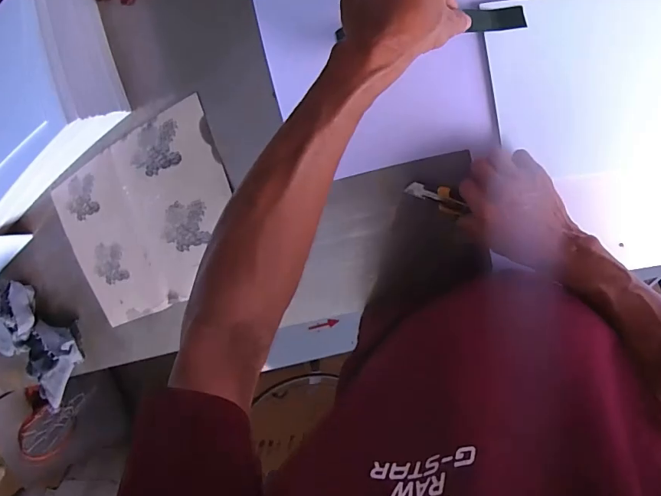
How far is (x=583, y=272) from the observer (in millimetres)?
365

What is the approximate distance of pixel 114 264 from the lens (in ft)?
2.213

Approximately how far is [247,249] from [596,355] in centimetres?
24.6

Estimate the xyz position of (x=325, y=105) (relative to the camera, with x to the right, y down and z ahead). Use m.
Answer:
(-0.008, -0.095, 0.309)

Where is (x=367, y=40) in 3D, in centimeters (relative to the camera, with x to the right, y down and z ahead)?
(1.7, -14.3, 30.5)

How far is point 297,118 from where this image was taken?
32.0 cm

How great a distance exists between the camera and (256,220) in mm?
311

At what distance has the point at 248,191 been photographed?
32.2cm

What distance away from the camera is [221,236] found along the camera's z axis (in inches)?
12.61

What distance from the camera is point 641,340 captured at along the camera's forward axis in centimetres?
31.8

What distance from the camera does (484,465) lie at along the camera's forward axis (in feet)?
0.656

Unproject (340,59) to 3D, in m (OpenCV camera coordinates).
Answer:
(0.000, -0.132, 0.316)

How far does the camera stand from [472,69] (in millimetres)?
448
